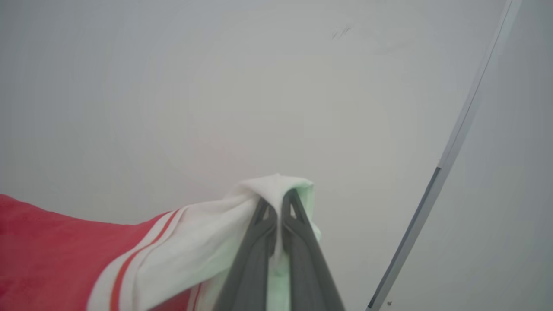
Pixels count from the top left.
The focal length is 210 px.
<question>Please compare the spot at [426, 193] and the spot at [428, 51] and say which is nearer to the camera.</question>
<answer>spot at [428, 51]</answer>
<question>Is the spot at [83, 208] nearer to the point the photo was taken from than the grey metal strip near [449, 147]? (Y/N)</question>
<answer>N.</answer>
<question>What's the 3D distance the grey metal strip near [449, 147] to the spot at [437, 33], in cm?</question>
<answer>21.2</answer>
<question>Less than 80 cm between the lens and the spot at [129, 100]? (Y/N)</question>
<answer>Y.</answer>
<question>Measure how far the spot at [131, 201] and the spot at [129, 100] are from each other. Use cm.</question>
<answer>22.2</answer>
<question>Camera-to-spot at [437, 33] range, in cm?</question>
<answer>36.8</answer>
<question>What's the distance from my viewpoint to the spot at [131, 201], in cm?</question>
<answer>47.3</answer>
